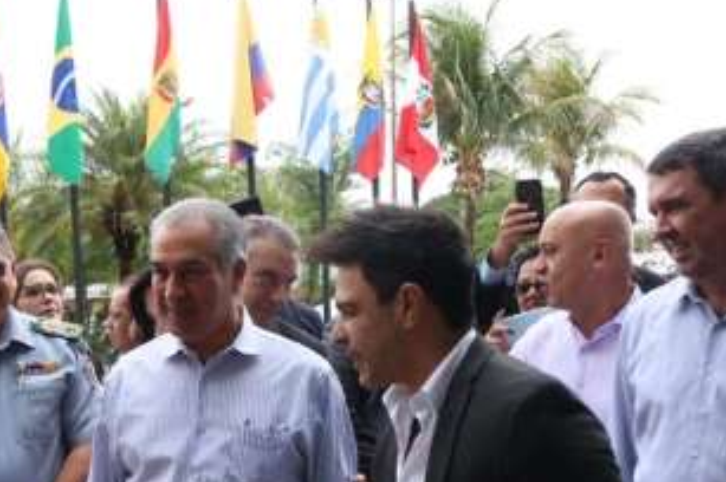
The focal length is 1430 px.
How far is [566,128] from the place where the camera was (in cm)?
3652

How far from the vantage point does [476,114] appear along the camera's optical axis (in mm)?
33521

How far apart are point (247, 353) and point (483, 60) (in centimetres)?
3065

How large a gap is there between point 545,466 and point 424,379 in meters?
0.41

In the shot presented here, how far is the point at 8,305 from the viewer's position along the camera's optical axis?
173 inches

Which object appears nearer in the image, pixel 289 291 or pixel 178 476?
pixel 178 476

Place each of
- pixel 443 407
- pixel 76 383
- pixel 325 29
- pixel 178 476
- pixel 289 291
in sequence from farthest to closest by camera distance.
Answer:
1. pixel 325 29
2. pixel 289 291
3. pixel 76 383
4. pixel 178 476
5. pixel 443 407

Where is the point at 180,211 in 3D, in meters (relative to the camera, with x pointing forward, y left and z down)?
(3.73, 0.47, -0.08)

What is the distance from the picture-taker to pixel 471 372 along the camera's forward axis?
2.76m

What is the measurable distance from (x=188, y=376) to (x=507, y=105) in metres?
30.9

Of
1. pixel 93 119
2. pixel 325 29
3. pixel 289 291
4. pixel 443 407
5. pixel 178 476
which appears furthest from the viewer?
pixel 93 119

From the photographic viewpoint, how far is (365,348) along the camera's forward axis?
2.92m

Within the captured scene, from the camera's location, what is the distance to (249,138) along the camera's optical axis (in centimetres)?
2212

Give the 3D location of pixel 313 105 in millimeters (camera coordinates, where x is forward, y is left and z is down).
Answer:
(23638, 820, -2213)

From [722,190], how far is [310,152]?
20207 millimetres

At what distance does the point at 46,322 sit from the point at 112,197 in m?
26.8

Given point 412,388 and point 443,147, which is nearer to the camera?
point 412,388

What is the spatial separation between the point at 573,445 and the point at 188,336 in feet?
4.60

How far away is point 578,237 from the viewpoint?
4.51 metres

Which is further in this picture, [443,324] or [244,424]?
[244,424]

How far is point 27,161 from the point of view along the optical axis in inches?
1287

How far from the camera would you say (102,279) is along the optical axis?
34037mm

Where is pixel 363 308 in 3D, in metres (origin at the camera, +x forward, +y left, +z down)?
(2.92, 0.00, 0.14)
